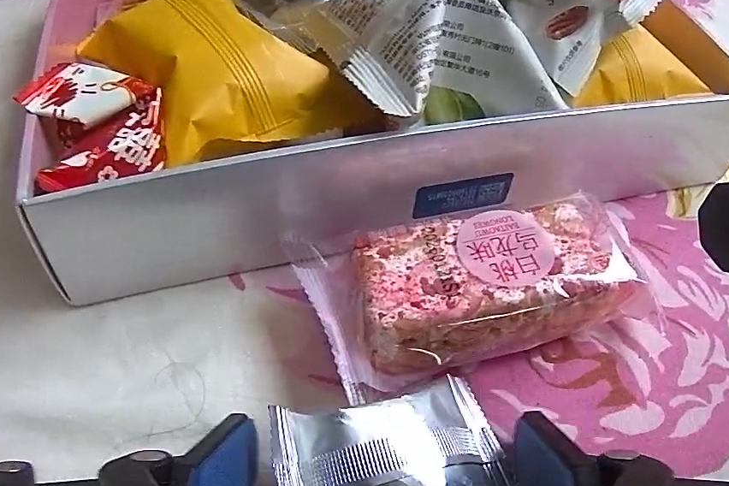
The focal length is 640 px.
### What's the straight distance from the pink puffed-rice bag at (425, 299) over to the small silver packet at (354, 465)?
~4.7 centimetres

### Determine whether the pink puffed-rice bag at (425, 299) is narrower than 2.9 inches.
yes

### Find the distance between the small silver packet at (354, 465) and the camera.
~13.6 centimetres

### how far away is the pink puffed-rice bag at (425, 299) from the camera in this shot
~16.2 centimetres

